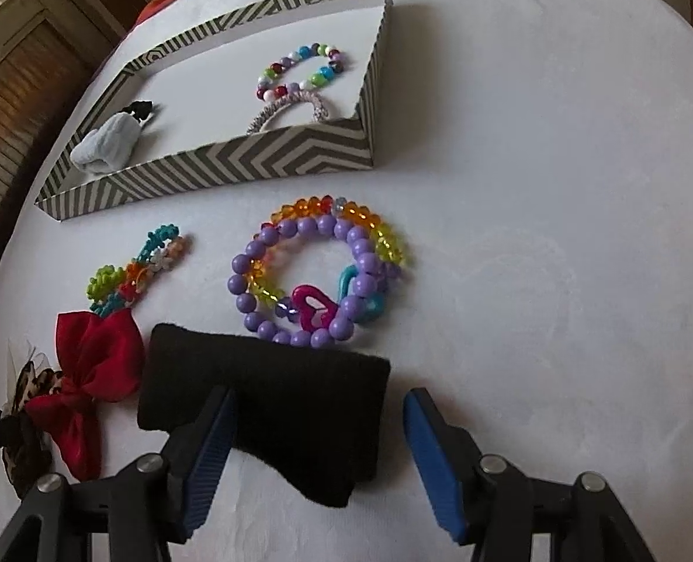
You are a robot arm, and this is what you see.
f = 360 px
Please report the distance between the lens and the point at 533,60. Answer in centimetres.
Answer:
Roughly 18.5 centimetres from the viewpoint.
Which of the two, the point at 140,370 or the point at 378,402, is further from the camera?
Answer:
The point at 140,370 lies farther out.
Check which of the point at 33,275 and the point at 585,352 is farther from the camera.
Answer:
I think the point at 33,275.
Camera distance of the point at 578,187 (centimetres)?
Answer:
14.2 centimetres or so.
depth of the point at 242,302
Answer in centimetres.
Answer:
Close to 15.1 centimetres.
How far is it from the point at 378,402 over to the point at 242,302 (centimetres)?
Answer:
That's roughly 7.5 centimetres.
